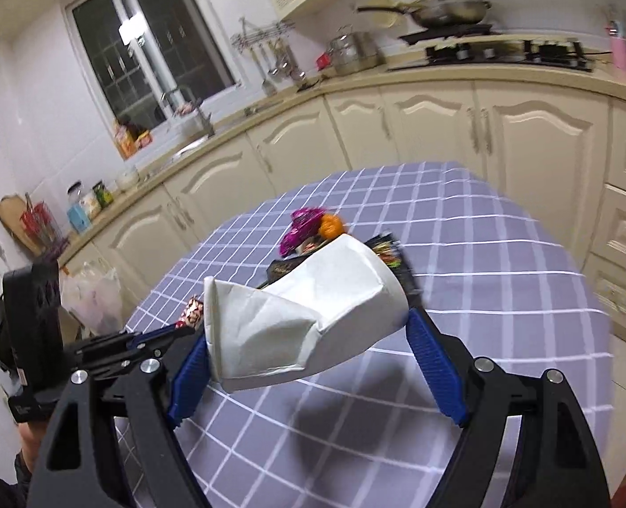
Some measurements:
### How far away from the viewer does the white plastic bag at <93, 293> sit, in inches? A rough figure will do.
34

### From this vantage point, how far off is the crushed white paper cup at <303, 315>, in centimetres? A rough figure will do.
9

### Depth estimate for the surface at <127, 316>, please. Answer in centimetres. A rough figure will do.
112

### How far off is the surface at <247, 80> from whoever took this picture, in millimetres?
1484

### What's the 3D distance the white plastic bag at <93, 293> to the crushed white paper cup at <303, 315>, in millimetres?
1215

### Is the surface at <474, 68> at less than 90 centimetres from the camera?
yes

